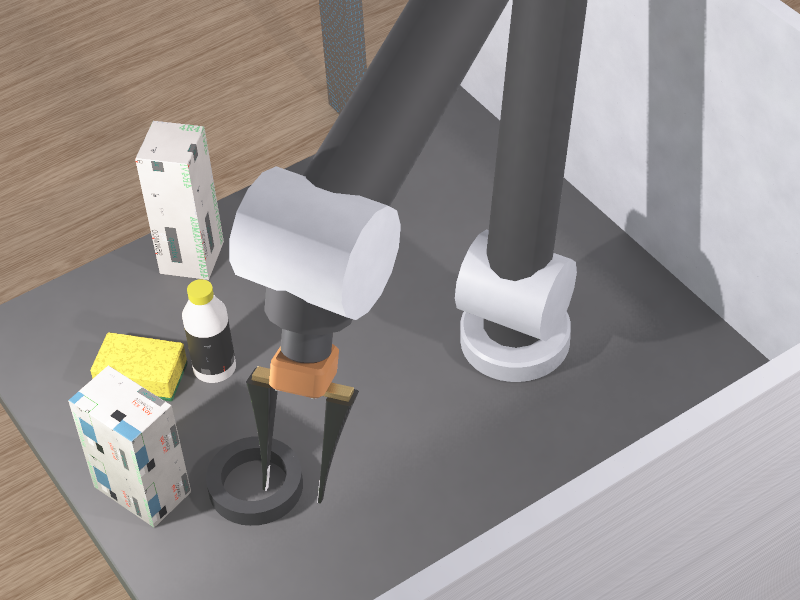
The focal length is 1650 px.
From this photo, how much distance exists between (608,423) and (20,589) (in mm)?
1318

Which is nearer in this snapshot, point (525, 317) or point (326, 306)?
point (326, 306)

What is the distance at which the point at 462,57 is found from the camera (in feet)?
4.89

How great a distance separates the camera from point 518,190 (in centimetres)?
185.4

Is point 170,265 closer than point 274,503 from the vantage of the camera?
No

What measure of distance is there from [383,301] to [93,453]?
1.456 ft

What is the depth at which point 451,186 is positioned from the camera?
2.25 metres

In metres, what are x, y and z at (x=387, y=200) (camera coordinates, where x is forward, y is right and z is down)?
(1.444, -0.011, -0.087)

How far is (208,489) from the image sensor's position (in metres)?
1.89

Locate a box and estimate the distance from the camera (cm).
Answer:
(180,199), 204.8 cm

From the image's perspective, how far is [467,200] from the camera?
2232 mm

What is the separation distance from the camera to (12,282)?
3.36 meters

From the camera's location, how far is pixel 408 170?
57.77 inches

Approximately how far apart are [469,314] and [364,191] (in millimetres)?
644

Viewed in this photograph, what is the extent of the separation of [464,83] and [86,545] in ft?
3.68

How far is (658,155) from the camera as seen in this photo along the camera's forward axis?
2.03m

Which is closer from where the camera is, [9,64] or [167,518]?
[167,518]

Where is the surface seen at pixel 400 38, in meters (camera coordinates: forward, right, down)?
(1.480, 0.000, -0.235)
